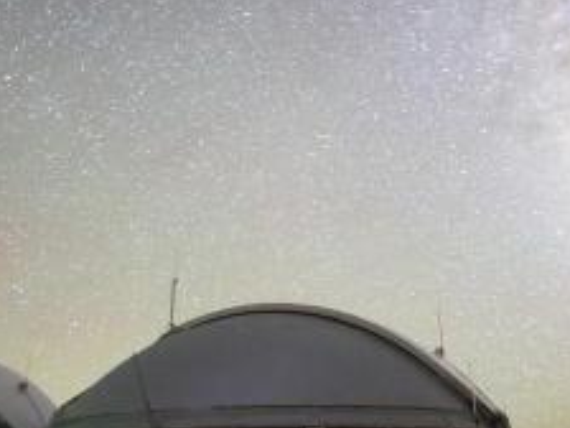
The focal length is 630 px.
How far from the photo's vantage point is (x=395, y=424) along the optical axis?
13375 millimetres

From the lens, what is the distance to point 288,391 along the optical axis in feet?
44.1

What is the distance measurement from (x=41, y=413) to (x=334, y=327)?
13934 mm

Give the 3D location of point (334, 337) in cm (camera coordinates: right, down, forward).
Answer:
(124, 329, 1566)

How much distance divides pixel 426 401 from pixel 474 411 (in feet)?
5.52

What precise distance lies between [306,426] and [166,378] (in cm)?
366

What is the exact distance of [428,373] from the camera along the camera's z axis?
1544cm

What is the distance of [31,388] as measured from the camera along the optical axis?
2498 centimetres

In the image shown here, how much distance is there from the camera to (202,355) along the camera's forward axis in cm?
1496

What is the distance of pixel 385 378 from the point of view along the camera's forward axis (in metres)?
14.3

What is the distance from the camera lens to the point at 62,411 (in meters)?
15.8

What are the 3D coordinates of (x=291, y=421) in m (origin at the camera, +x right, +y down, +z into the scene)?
(0.13, 4.53, 12.89)

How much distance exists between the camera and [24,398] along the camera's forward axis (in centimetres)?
2342

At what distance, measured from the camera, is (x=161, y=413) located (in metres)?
13.5

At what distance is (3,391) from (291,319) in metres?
12.8

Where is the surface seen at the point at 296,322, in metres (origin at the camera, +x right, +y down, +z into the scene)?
(0.29, 3.04, 16.43)

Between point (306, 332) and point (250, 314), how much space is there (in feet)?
6.38

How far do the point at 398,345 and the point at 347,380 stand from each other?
104 inches
